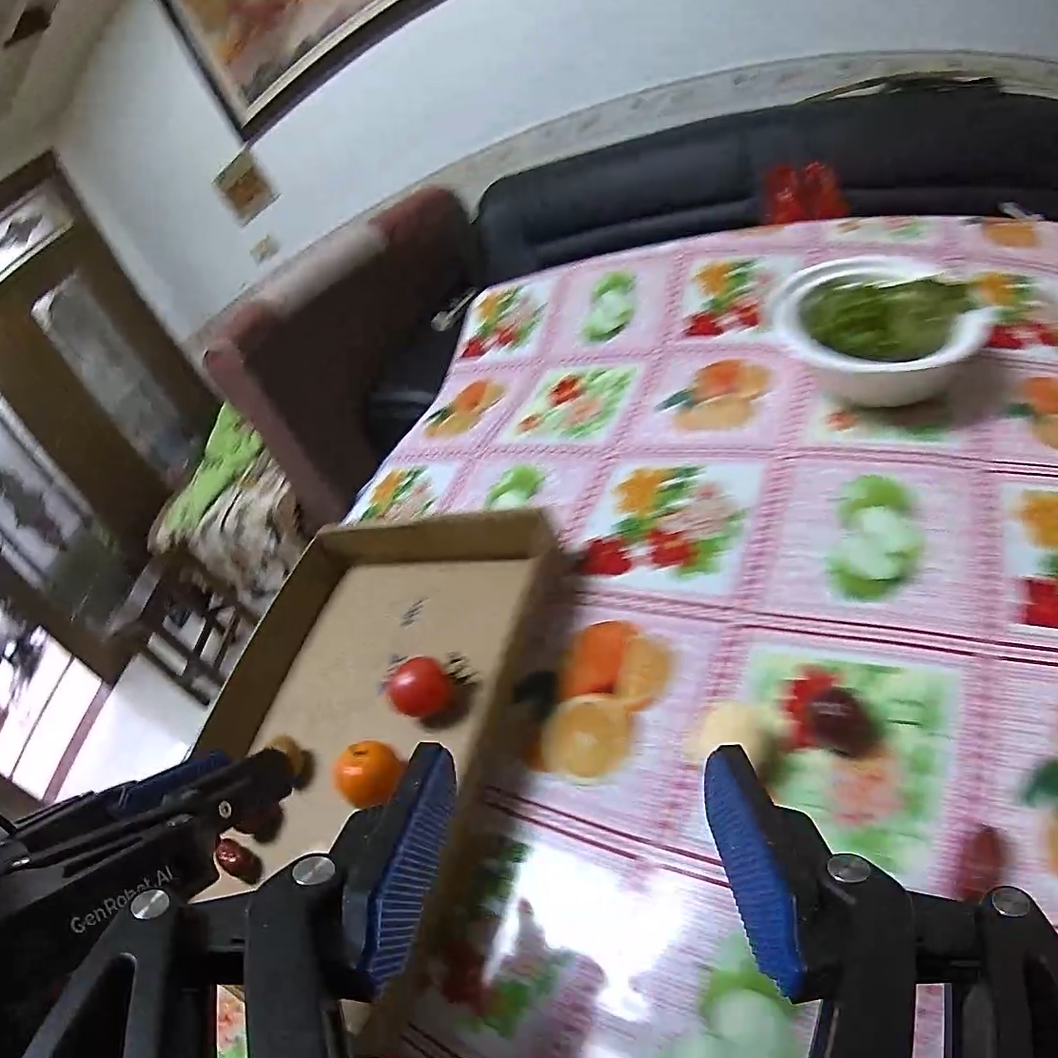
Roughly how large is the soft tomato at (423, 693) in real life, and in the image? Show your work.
Actual span ≈ 3.2 cm
Edges: (402, 663), (438, 714)
Span in pixels = sqrt((438 - 402)^2 + (714 - 663)^2) = 62 px
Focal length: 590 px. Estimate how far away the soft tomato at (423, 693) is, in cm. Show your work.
Depth = focal length * actual span / span in pixels = 590 * 3.2 / 62 = 30.5 cm
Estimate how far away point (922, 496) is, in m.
0.275
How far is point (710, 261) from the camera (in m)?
0.450
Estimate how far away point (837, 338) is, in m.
0.311
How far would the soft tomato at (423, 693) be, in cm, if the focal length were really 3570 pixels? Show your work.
Depth = focal length * actual span / span in pixels = 3570 * 3.2 / 62 = 184.3 cm
